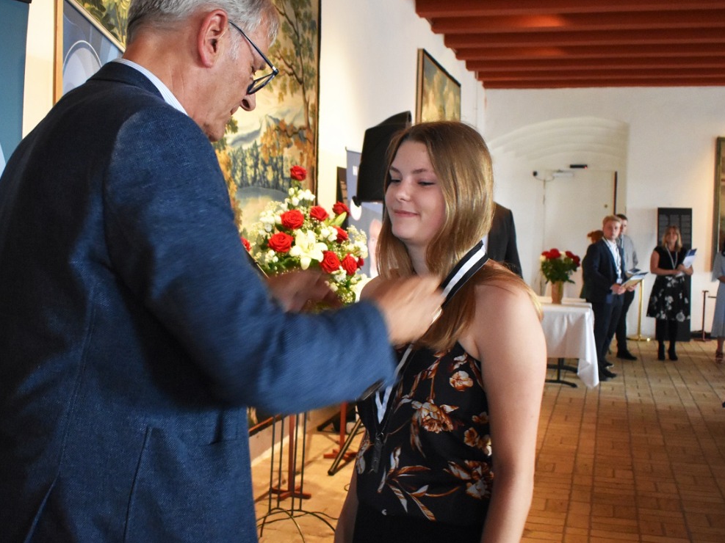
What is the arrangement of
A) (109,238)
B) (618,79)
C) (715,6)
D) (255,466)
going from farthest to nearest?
1. (618,79)
2. (715,6)
3. (255,466)
4. (109,238)

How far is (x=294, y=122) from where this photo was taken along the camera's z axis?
5.69 metres

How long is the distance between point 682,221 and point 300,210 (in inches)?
472

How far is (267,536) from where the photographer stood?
422 cm

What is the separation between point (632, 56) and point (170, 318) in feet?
38.7

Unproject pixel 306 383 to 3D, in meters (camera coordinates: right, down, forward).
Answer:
(-0.07, 0.14, 1.01)

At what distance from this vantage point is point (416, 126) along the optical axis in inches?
68.4

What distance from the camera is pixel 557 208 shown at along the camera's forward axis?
15862mm

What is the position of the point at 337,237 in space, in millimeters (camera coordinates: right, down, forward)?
(-118, -157, 3860)

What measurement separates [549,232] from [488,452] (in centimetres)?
1471

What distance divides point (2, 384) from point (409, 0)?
29.1 feet

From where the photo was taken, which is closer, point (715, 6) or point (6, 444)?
point (6, 444)

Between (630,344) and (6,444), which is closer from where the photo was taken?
(6,444)

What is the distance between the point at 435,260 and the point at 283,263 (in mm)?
2031

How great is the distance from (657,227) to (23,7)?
13417 millimetres

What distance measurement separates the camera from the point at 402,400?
5.35 feet

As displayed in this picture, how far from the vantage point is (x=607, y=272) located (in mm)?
10058

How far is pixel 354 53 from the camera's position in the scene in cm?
724

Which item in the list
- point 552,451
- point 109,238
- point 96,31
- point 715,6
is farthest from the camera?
point 715,6

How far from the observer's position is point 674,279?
12.2 meters

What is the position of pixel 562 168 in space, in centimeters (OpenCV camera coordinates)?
(363, -189, 1572)

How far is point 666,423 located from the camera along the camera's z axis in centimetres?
750
